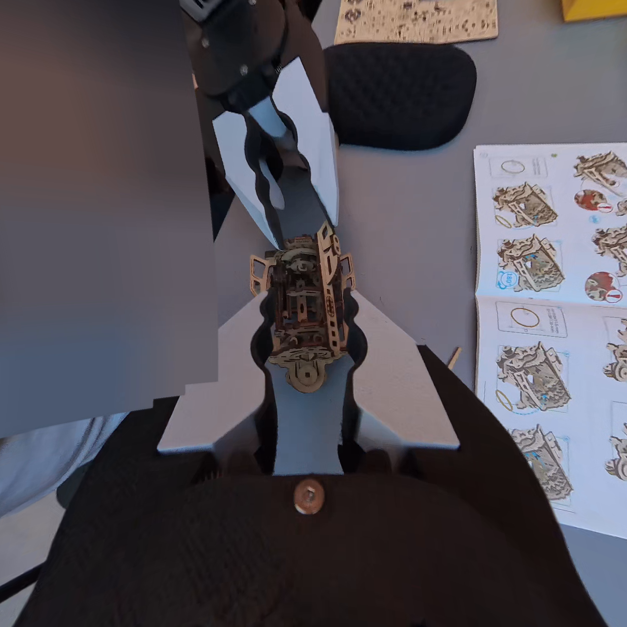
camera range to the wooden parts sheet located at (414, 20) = 31.1cm
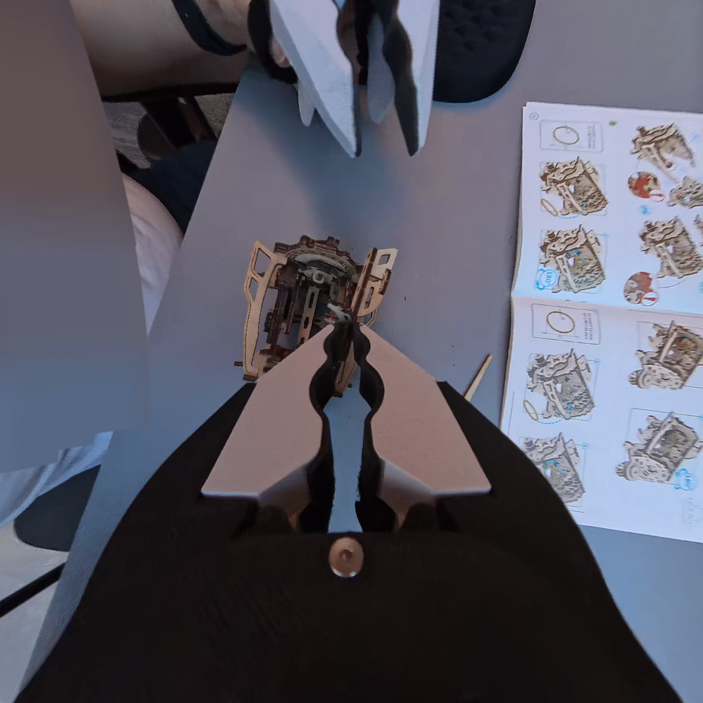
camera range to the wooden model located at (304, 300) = 17.6cm
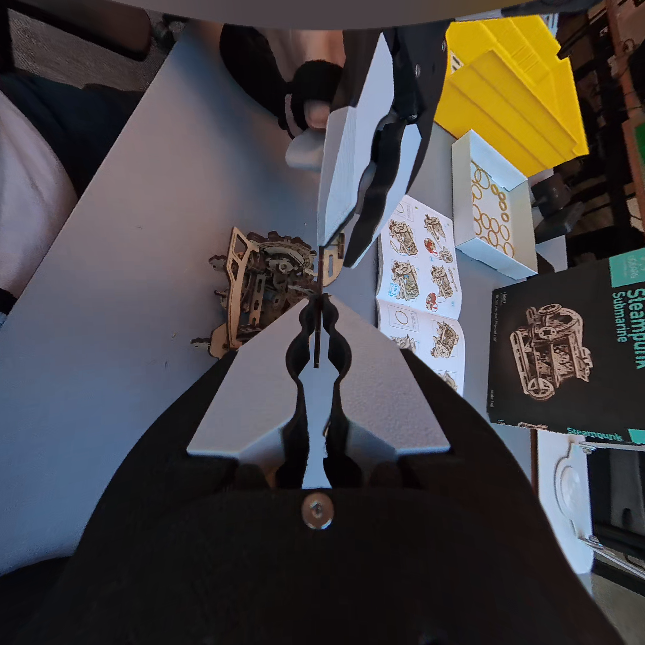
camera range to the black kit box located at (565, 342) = 31.4cm
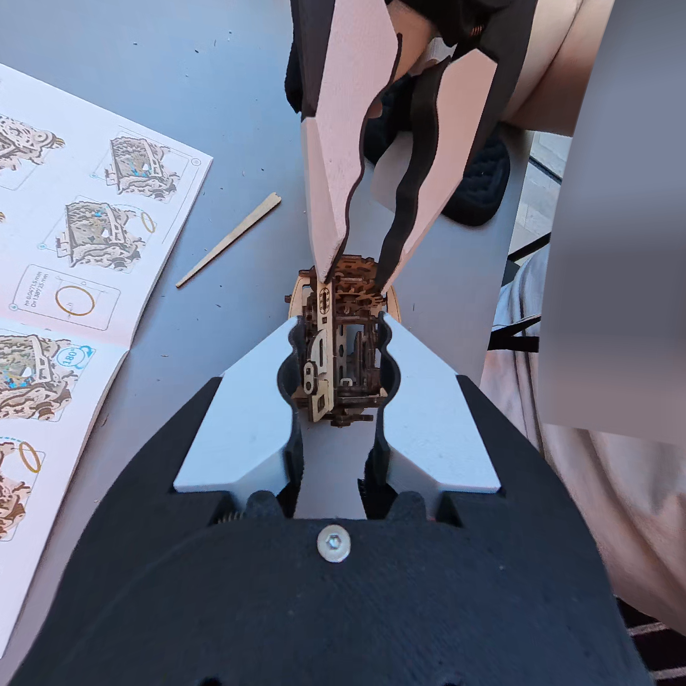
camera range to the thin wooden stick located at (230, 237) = 20.5cm
